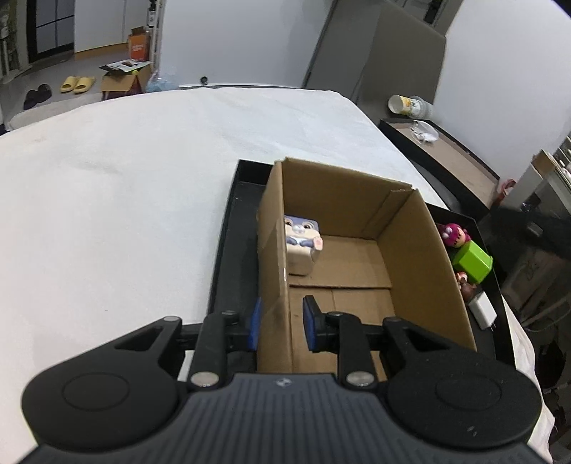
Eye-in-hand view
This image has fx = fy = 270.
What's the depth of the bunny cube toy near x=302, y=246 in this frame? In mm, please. 241
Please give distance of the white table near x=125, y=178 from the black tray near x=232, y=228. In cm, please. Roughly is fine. 17
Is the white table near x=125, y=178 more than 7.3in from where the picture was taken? Yes
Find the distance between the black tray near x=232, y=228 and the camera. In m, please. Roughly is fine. 0.29
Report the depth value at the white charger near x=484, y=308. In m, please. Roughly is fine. 0.30
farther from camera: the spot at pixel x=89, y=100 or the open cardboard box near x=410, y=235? spot at pixel x=89, y=100
